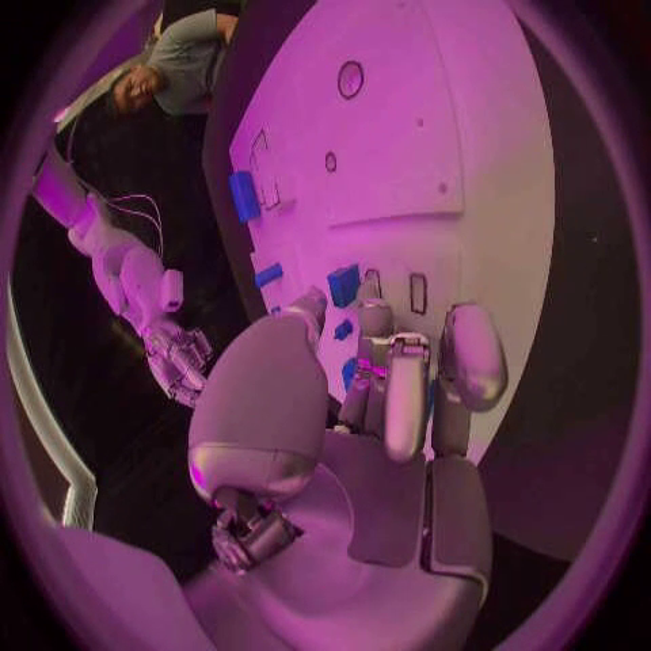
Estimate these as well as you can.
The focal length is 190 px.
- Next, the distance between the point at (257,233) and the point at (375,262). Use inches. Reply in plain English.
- 9.0 in
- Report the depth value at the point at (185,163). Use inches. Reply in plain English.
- Looks like 16.4 in.
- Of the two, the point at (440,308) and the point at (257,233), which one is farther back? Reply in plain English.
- The point at (257,233) is farther.
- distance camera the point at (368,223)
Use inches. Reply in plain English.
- 4.9 in.
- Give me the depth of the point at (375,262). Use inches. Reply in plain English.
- 5.2 in from the camera.
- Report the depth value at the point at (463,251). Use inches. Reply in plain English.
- Around 3.3 in.
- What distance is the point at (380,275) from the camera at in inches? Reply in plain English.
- It's about 5.2 in away.
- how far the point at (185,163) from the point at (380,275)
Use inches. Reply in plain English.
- It comes to 28.9 in.
